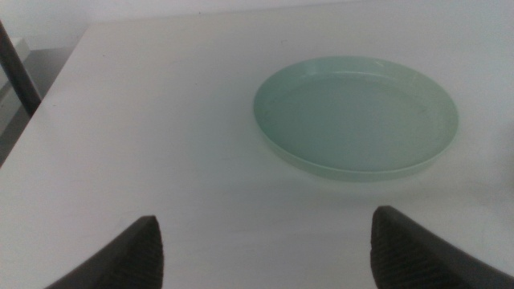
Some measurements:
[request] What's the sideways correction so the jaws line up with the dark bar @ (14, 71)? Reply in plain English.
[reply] Should be 25.7 cm left.
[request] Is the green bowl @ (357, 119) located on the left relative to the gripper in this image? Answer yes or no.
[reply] No
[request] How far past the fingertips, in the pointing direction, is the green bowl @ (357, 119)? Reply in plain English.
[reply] Estimated 24.3 cm.
